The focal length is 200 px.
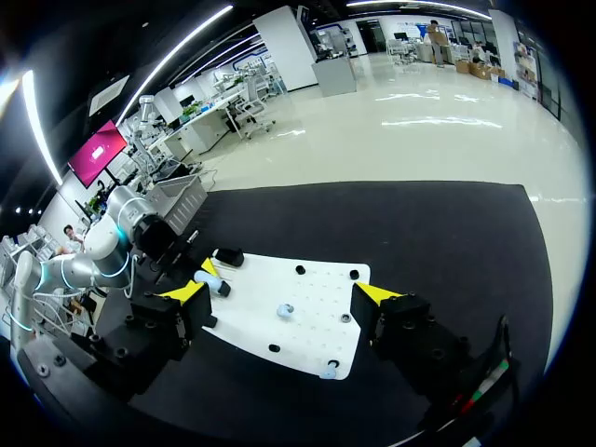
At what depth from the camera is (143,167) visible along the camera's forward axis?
2159 millimetres

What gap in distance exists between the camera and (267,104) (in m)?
4.33

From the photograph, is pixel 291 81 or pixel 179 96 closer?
pixel 291 81

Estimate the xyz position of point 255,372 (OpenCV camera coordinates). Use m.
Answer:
(-0.043, 0.210, 0.205)

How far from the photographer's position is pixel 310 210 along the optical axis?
37.0cm

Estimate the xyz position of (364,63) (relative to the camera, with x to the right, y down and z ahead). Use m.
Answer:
(2.282, -4.529, 4.141)

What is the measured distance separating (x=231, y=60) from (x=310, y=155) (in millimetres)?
5405

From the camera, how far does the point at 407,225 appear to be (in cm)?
26.9

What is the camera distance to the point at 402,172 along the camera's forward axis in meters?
1.32

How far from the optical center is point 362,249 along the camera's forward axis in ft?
0.91

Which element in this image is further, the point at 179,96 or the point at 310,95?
the point at 179,96

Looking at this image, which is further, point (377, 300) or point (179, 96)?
point (179, 96)

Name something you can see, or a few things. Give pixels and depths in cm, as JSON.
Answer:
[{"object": "earbud", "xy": [284, 310], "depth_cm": 22.5}, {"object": "board", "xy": [307, 321], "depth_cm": 23.2}]

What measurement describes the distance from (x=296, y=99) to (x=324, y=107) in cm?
133.2

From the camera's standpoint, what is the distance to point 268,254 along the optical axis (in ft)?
1.11

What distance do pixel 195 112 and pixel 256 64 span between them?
249.1 cm

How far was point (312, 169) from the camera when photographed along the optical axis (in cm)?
178.6

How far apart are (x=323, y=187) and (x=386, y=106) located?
265.7 centimetres
